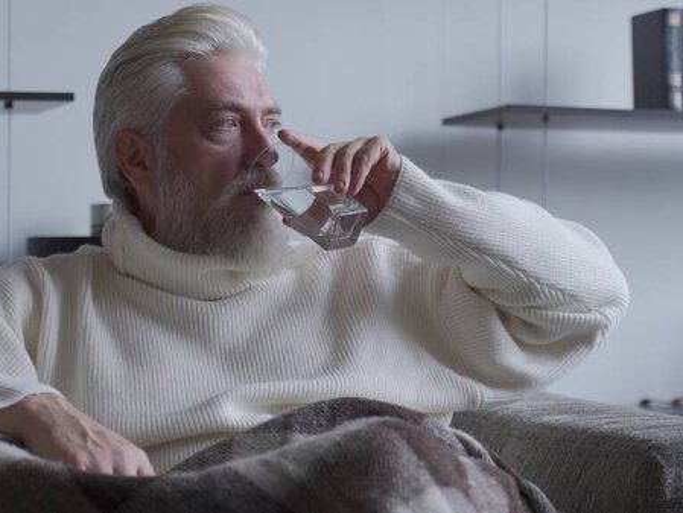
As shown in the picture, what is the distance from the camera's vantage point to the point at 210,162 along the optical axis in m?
1.74

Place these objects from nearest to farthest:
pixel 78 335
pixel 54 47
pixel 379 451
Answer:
pixel 379 451 → pixel 78 335 → pixel 54 47

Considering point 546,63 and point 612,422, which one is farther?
point 546,63

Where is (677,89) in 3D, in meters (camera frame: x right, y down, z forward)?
(0.75, -0.37, 3.07)

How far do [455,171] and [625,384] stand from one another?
68 centimetres

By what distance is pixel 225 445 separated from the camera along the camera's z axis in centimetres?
125

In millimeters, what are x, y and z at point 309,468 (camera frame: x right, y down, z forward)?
(-24, 162, 1051)

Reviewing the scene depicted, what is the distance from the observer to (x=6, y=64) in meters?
2.80

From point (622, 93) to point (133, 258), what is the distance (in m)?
1.89

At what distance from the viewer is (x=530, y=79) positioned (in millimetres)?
3242

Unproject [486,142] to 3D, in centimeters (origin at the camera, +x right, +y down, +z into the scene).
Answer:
(34, -27, 322)

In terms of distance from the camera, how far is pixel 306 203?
1560mm

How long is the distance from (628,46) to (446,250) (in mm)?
1837

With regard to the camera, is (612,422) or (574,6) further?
(574,6)

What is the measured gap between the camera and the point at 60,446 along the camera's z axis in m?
1.26

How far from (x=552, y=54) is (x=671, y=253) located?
580 mm

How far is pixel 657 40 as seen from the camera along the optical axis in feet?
10.0

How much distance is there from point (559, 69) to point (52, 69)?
1.20 meters

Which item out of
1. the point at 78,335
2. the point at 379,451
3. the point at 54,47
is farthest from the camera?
the point at 54,47

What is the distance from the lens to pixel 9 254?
9.29 feet

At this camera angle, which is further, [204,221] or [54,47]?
[54,47]

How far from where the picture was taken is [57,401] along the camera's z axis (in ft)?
4.37

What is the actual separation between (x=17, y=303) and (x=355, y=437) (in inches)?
28.5
